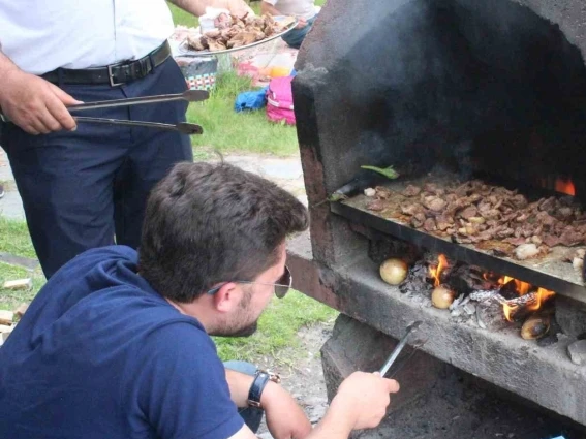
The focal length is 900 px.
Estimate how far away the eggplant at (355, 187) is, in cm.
306.1
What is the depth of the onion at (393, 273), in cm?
295.3
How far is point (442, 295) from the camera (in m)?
2.789
